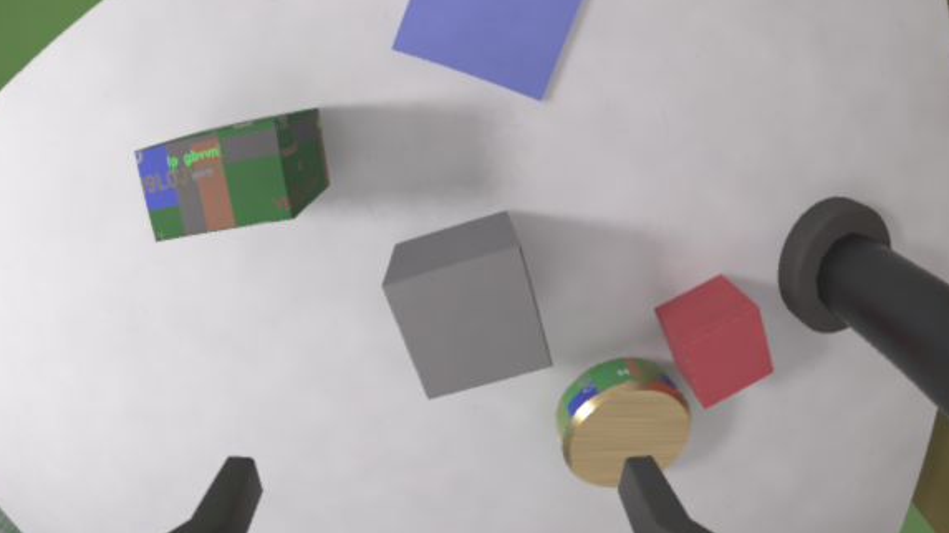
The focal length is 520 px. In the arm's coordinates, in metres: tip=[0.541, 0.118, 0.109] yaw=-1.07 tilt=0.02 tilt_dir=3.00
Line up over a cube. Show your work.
Cube: at (466, 307)
Spot straight below the gripper: (445, 286)
Offset right in the image ≈ 0.009 m
Offset up in the image ≈ -0.009 m
Image right, in the arm's axes = (cos(yaw), sin(yaw)) = (cos(-1.07), sin(-1.07)) = (0.480, -0.877)
Image up, in the arm's axes = (-sin(yaw), cos(yaw)) = (0.877, 0.480)
Move = offset right × image right + offset up × image up = 0.009 × (0.480, -0.877) + (-0.009) × (0.877, 0.480) = (-0.004, -0.012) m
Goal = tip + move = (0.541, 0.118) + (-0.004, -0.012) = (0.537, 0.106) m
Distance to move = √((-0.004)² + (-0.012)²) = 0.013 m
Lined up already (within 0.02 m)? 0.013 < 0.02, so yes
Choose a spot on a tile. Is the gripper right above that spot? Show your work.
Tile: at (494, 9)
Spot straight below the gripper: (445, 286)
Offset right in the image ≈ 0.023 m
Offset up in the image ≈ 0.124 m
Image right, in the arm's axes = (cos(yaw), sin(yaw)) = (cos(-1.07), sin(-1.07)) = (0.480, -0.877)
Image up, in the arm's axes = (-sin(yaw), cos(yaw)) = (0.877, 0.480)
Move = offset right × image right + offset up × image up = 0.023 × (0.480, -0.877) + 0.124 × (0.877, 0.480) = (0.120, 0.039) m
Goal = tip + move = (0.541, 0.118) + (0.120, 0.039) = (0.661, 0.157) m
Distance to move = √(0.120² + 0.039²) = 0.126 m
Lined up (within 0.02 m)? 0.126 ≥ 0.02, so no
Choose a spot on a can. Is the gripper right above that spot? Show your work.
Can: at (621, 419)
Spot straight below the gripper: (445, 286)
Offset right in the image ≈ 0.103 m
Offset up in the image ≈ -0.094 m
Image right, in the arm's axes = (cos(yaw), sin(yaw)) = (cos(-1.07), sin(-1.07)) = (0.480, -0.877)
Image up, in the arm's axes = (-sin(yaw), cos(yaw)) = (0.877, 0.480)
Move = offset right × image right + offset up × image up = 0.103 × (0.480, -0.877) + (-0.094) × (0.877, 0.480) = (-0.033, -0.135) m
Goal = tip + move = (0.541, 0.118) + (-0.033, -0.135) = (0.508, -0.017) m
Distance to move = √((-0.033)² + (-0.135)²) = 0.139 m
Lined up (within 0.02 m)? 0.139 ≥ 0.02, so no
